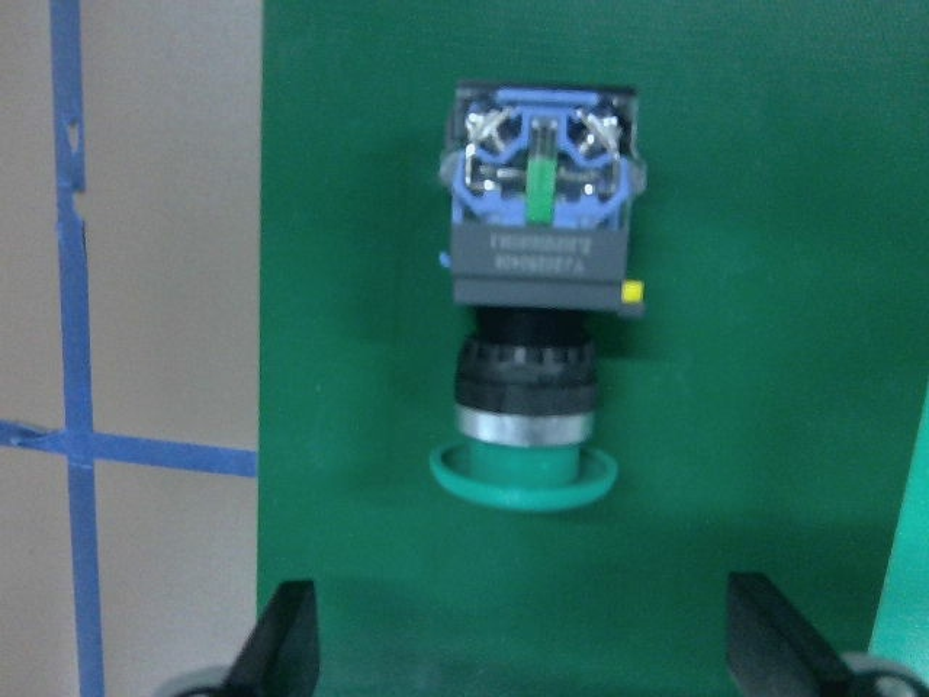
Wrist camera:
can u tell if the yellow button is left or right of gripper
right

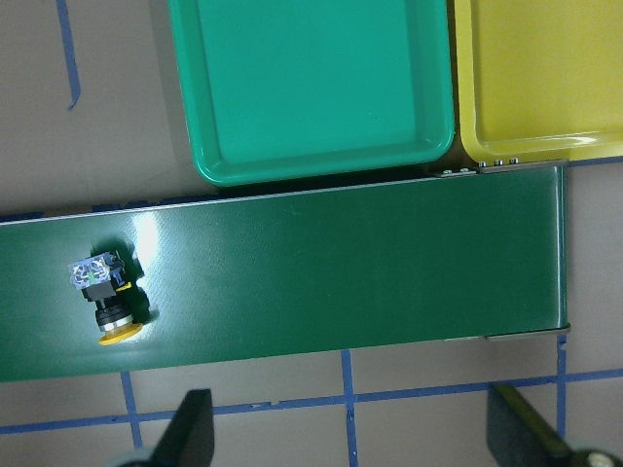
can u tell if the green tray at (302,88) is left or right of gripper
left

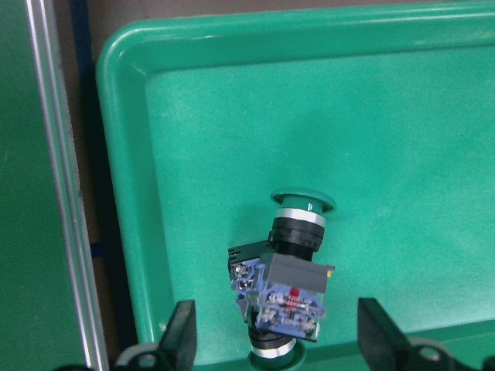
can u tell if the green tray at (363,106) is left or right of gripper
right

